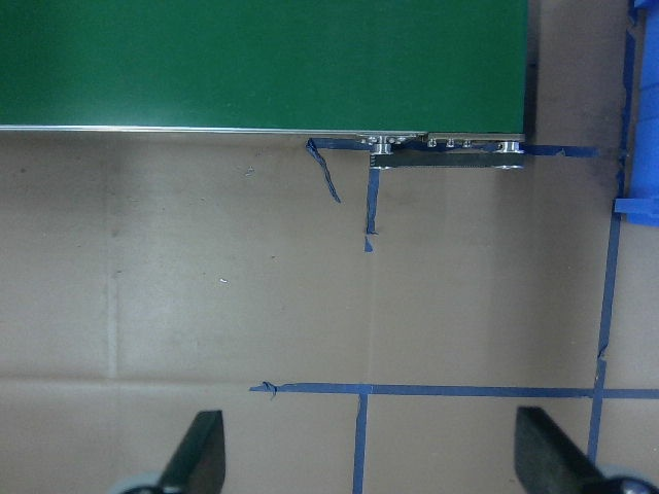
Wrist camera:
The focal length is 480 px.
Compute the depth of the spot at pixel (444, 252) in camera coordinates. I need it in mm. Roughly is fine.
=> about 469 millimeters
What is the depth value of the spot at pixel (543, 177)? I need it in mm. Roughly is fine.
=> about 463 millimeters
In this picture, how far from the camera is the spot at pixel (539, 353)? I need it in mm. Roughly is fine.
=> about 482 millimeters
How far is the spot at pixel (623, 227) from me, looking through this camera? I need it in mm. Roughly is fine.
=> about 470 millimeters
Compute the depth of the spot at pixel (517, 282) in camera coordinates. I need it in mm. Roughly is fine.
=> about 473 millimeters
What distance separates the spot at pixel (623, 406) from the camera? I need it in mm. Roughly is fine.
=> about 490 millimeters
Please report the distance between the lens and the spot at pixel (87, 409). I need it in mm. Roughly is fine.
=> about 477 millimeters
How far do you reckon the spot at pixel (543, 177) is from the spot at pixel (623, 406)? I need it in mm. Roughly is fine.
=> about 251 millimeters
